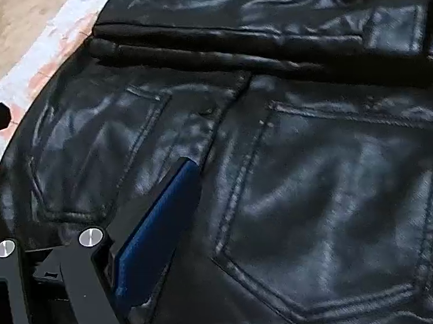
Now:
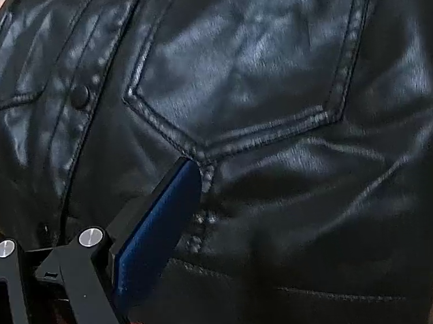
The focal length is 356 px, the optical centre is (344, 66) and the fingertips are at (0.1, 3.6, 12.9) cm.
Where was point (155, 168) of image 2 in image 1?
out of view
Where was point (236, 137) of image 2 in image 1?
[334, 306]
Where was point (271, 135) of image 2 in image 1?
[367, 306]
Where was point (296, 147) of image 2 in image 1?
[389, 317]
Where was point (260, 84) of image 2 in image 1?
[353, 260]
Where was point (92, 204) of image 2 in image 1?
out of view
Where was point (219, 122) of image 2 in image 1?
[317, 291]
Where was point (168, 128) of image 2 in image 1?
[262, 291]
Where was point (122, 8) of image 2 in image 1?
[194, 150]
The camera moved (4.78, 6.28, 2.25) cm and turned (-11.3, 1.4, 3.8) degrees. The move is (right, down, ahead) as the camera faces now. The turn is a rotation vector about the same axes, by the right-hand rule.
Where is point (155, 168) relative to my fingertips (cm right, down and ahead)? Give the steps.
Same point in image 1: out of view, so can't triangulate
Depth by eye: about 15.3 cm
Right of the camera: about -9.3 cm
Down from the camera: about 5.1 cm
From the fingertips = (right, down, depth) - fingertips = (-9.3, 5.1, 15.3) - (0.1, 3.6, 12.9) = (-9.4, 1.5, 2.4) cm
Between the fingers? no
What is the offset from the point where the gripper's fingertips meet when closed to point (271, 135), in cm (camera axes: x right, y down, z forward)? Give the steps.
Same point in image 1: (367, 306)
Lens distortion: too large to triangulate
Depth by eye: about 15.3 cm
Right of the camera = (x - centre x) * depth / focal length = (271 - 344) * 15.3 / 356 = -3.1 cm
Down from the camera = (y - centre y) * depth / focal length = (135 - 66) * 15.3 / 356 = 3.0 cm
From the fingertips = (right, down, depth) - fingertips = (-3.1, 3.0, 15.3) - (0.1, 3.6, 12.9) = (-3.2, -0.6, 2.4) cm
Between the fingers? no
